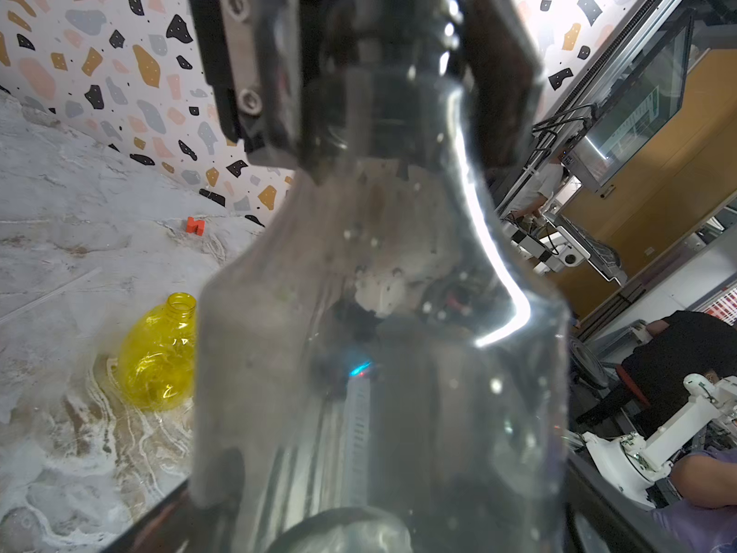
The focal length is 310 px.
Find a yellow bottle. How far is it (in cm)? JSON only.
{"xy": [159, 353], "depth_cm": 33.1}
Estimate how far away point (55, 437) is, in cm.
29.9
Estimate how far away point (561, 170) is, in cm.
65.8
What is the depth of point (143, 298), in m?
0.44
